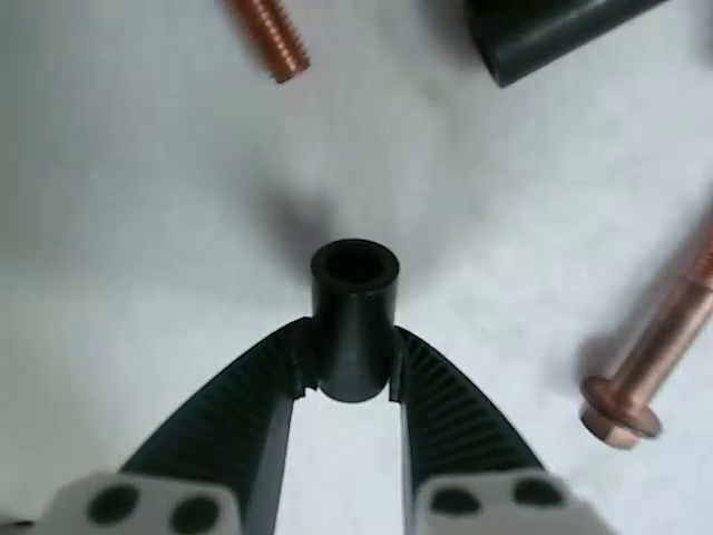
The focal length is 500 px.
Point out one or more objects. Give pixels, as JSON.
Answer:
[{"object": "sleeve", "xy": [353, 284]}]

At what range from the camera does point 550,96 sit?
0.346ft

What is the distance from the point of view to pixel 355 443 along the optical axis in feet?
0.506

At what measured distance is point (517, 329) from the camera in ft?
0.429

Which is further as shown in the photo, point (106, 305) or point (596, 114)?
point (106, 305)

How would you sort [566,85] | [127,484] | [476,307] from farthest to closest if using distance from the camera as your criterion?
[476,307] > [566,85] > [127,484]

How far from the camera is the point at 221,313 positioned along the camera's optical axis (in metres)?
0.136

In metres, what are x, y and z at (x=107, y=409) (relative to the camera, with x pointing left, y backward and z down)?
(0.080, -0.155, 0.044)

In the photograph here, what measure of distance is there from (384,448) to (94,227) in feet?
0.337

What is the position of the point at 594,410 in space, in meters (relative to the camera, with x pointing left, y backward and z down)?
(-0.059, -0.131, 0.037)

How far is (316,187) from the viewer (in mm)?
118

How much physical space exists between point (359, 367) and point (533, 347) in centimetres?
4.9

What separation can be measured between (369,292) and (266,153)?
0.041m

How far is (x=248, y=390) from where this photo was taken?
0.338ft

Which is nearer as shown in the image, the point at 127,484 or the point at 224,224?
the point at 127,484

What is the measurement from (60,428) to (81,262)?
0.065m

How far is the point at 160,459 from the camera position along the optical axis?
8.4 cm

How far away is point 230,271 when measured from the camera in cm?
13.0
